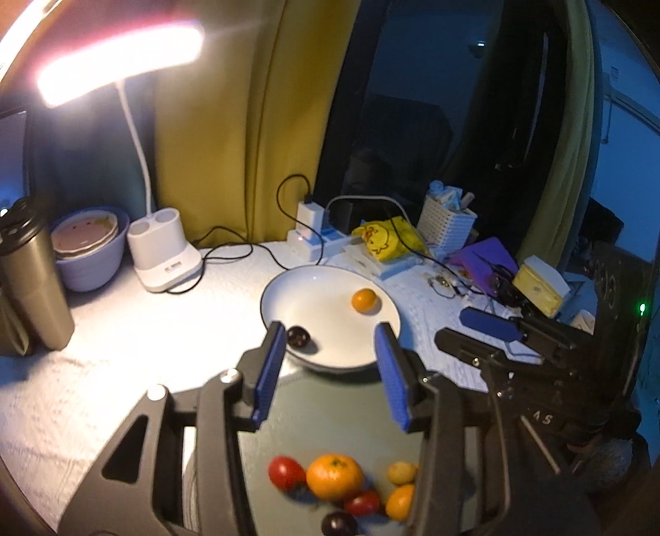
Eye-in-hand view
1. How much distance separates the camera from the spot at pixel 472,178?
87.6cm.
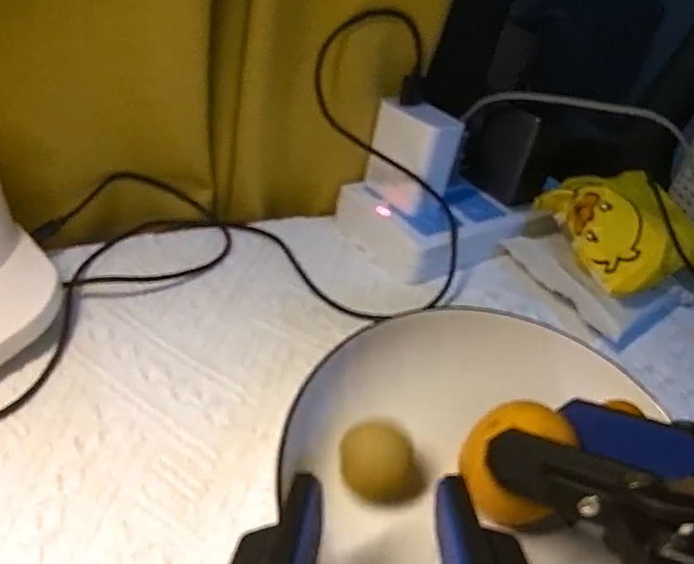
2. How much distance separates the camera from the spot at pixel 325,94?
25.8cm.
